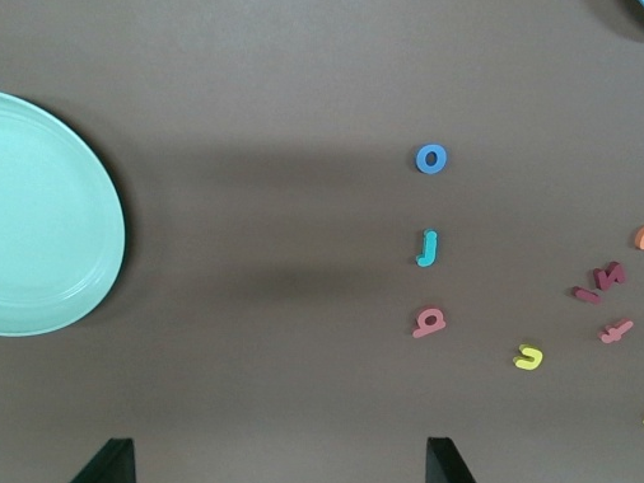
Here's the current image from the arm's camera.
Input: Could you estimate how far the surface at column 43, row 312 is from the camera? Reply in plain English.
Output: The surface at column 43, row 312 sits 40.7 centimetres from the camera.
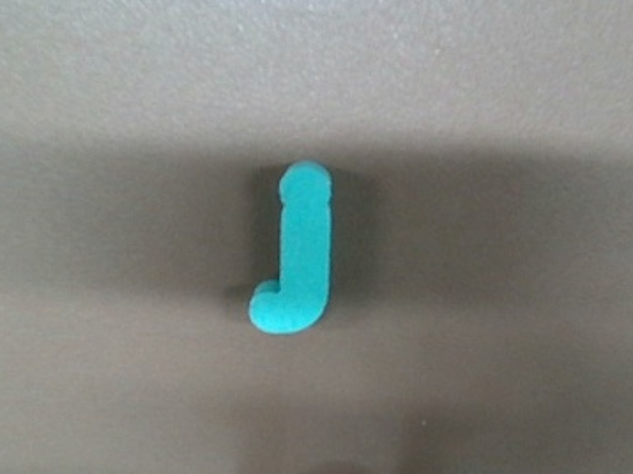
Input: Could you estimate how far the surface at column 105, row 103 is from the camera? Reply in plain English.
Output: The surface at column 105, row 103 sits 13.2 centimetres from the camera.
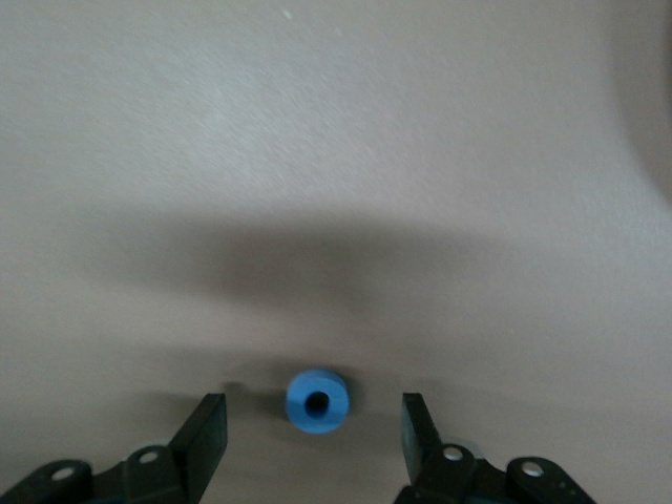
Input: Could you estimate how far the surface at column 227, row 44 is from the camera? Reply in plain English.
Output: The surface at column 227, row 44 sits 14.2 centimetres from the camera.
